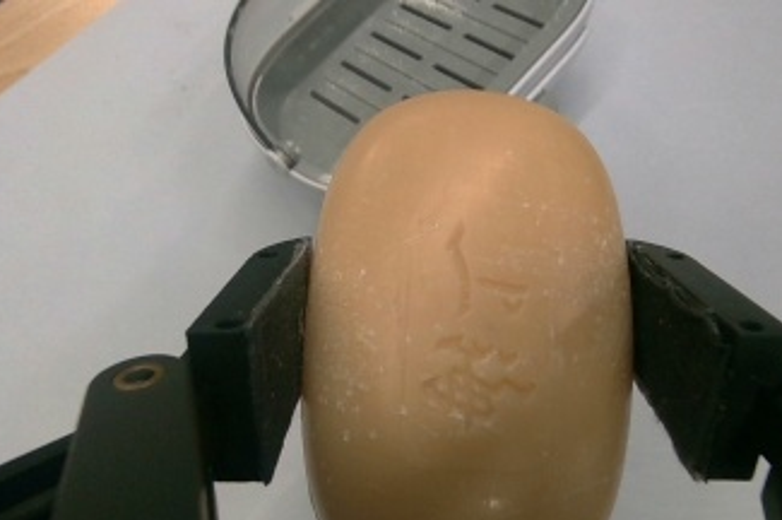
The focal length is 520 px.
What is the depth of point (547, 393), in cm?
7.7
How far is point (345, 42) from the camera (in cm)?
19.2
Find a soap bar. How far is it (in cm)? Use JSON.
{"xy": [465, 388], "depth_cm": 7.6}
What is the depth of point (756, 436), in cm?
7.5
